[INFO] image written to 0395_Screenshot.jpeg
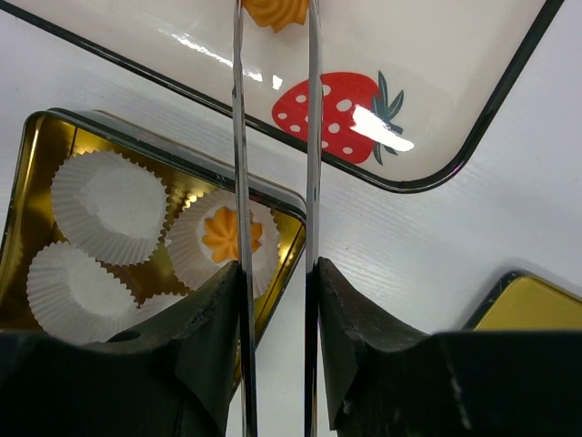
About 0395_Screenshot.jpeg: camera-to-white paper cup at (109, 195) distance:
246 millimeters
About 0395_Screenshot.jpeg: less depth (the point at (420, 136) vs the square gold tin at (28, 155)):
the square gold tin at (28, 155)
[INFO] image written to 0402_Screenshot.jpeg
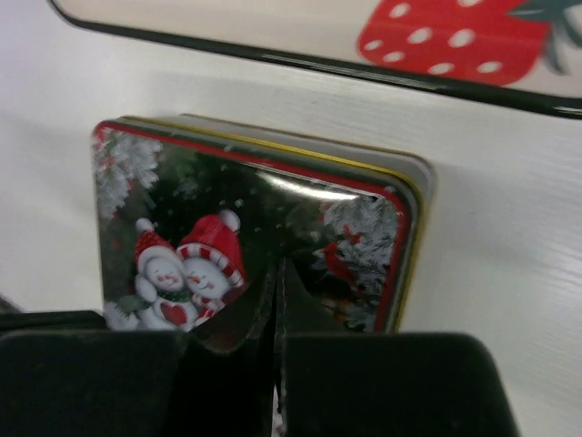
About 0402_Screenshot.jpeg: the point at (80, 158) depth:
306 millimeters
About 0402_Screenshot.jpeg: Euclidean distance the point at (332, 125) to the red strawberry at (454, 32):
68 millimeters
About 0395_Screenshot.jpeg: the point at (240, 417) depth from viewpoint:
311 millimeters
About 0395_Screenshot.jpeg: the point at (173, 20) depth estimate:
221 millimeters
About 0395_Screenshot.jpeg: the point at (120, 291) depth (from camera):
246 millimeters
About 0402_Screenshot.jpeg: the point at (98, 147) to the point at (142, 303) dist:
89 millimeters
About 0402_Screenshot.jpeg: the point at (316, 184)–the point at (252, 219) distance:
34 millimeters
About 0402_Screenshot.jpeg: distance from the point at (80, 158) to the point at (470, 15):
303 millimeters
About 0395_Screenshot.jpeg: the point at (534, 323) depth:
274 millimeters
